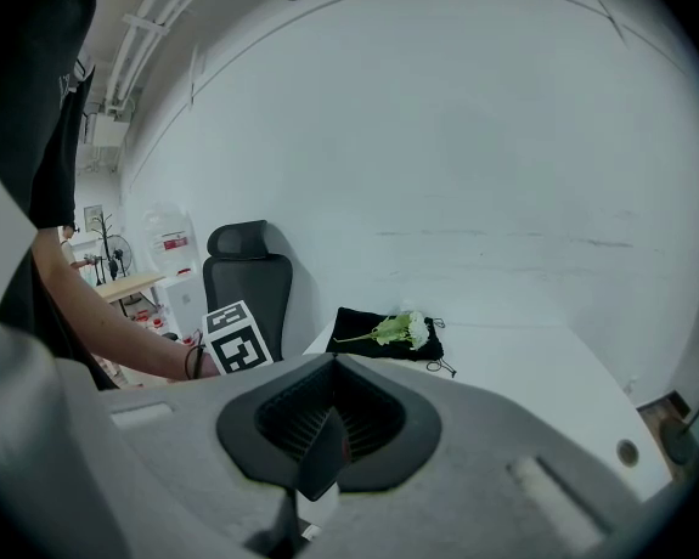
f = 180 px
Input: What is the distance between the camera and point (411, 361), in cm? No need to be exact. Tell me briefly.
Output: The camera is separated from point (411, 361) by 46 centimetres.
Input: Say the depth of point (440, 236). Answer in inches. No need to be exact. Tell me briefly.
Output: From the viewpoint of this photo, point (440, 236) is 20 inches away.
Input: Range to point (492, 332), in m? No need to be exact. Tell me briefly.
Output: The camera sees point (492, 332) at a depth of 0.51 metres.
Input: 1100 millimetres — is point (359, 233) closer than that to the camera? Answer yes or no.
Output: Yes
